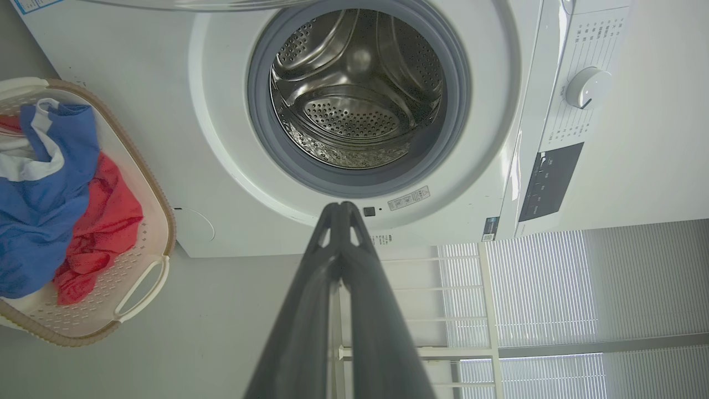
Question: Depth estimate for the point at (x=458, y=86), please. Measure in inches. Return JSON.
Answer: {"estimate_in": 16.5}

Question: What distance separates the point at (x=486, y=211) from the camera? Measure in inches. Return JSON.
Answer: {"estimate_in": 21.2}

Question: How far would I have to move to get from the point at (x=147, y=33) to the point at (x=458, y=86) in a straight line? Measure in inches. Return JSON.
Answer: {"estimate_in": 18.5}

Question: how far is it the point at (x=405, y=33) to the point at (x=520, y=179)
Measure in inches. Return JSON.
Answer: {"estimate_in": 12.9}

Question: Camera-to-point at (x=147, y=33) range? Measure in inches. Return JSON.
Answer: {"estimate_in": 15.0}

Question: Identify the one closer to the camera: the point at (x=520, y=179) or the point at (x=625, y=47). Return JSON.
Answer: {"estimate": "point at (x=625, y=47)"}

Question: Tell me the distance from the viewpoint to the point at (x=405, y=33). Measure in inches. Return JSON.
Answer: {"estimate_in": 15.6}

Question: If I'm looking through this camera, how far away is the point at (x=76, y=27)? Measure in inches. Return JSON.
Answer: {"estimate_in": 15.0}

